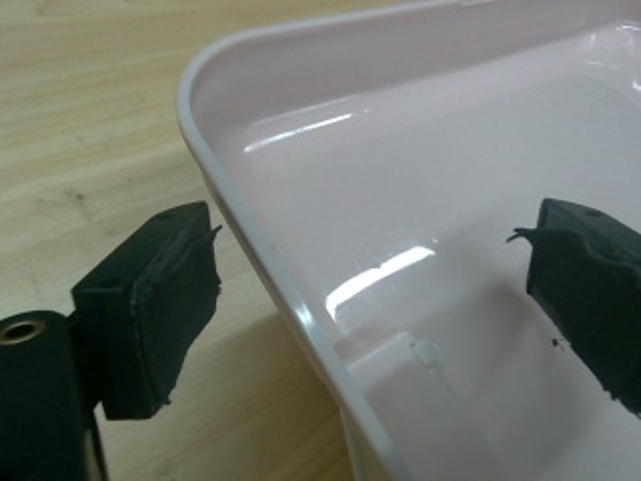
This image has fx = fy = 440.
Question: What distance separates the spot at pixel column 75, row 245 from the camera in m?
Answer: 0.175 meters.

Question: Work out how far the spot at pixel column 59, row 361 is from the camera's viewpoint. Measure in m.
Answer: 0.063 meters.

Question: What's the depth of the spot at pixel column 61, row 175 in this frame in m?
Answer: 0.188 meters.

